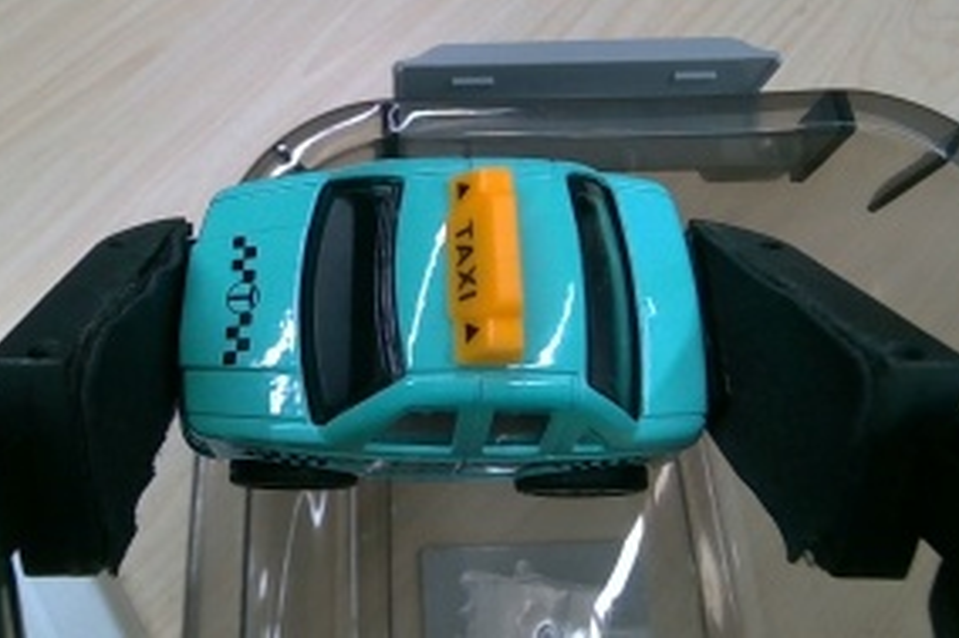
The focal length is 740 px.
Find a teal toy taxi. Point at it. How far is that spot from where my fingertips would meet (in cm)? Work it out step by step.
Where the fingertips would meet: at (437, 281), depth ≈ 11.4 cm
Teal toy taxi: at (440, 329), depth ≈ 8.0 cm
Ahead = object depth - fingertip depth = 8.0 - 11.4 = -3.4 cm
Right of the fingertips ≈ -0.2 cm
Down from the fingertips ≈ 0.3 cm
Distance = √(ahead² + right² + down²) = √((-3.4)² + (-0.2)² + 0.3²) = 3.4 cm
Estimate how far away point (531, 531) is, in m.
0.243
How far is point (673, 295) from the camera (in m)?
0.087
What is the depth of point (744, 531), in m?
0.242
